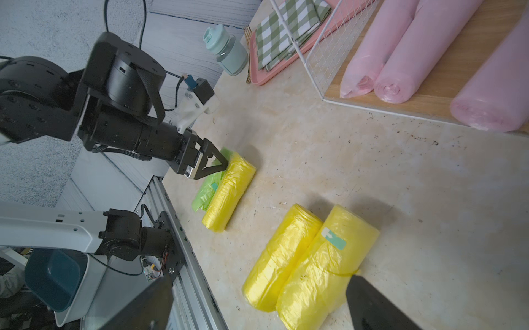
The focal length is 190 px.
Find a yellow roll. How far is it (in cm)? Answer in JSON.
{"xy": [294, 234], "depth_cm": 22.9}
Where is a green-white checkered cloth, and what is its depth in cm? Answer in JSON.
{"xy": [300, 11], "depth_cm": 41.3}
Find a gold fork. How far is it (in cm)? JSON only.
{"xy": [248, 33], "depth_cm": 55.8}
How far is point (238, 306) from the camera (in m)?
0.301
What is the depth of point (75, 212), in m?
0.339
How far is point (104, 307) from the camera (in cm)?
58.7
